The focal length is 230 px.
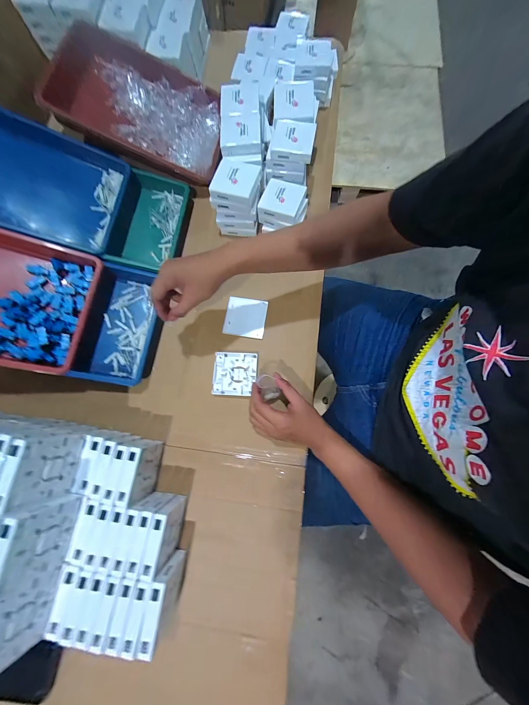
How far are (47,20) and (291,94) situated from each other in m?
0.568

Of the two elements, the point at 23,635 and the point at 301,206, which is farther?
the point at 301,206

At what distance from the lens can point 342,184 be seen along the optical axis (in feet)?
4.451

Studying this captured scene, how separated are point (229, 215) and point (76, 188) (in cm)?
34.0

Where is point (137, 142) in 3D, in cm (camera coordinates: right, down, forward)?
(-28.8, -47.6, 53.1)

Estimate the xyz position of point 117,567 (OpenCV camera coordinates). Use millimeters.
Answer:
(-214, 314, 341)

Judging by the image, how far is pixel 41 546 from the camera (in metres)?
0.310

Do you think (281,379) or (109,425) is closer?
(281,379)

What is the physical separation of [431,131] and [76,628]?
2.203 meters

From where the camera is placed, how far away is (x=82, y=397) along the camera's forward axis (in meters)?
0.468

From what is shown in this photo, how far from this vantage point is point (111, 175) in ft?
1.703

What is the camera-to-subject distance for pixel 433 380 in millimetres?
308

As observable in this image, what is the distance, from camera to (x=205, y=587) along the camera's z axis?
0.423 metres

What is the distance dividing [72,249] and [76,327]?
0.153 m

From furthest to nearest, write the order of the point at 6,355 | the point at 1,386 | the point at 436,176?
the point at 1,386 → the point at 6,355 → the point at 436,176

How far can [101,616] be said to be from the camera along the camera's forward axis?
1.064ft

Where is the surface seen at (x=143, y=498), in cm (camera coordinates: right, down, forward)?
(-20.8, 25.2, 40.3)

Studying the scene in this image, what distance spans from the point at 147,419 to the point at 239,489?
0.735 feet

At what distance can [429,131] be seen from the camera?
1291 millimetres

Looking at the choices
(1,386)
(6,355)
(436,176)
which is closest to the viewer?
(436,176)

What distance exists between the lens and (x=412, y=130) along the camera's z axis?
4.412 ft

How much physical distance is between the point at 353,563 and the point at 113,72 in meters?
1.787

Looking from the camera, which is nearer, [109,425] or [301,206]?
[109,425]
